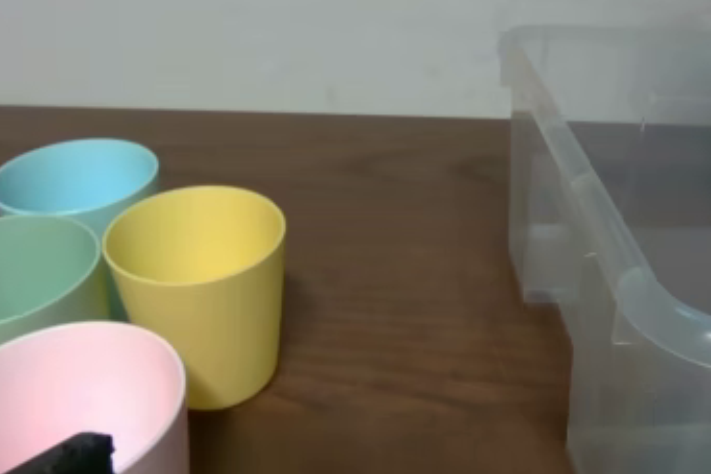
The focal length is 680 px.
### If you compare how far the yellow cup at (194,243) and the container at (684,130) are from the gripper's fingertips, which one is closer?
the yellow cup

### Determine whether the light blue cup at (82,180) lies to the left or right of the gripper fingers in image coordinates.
left

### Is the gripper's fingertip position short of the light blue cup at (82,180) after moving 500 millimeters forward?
no

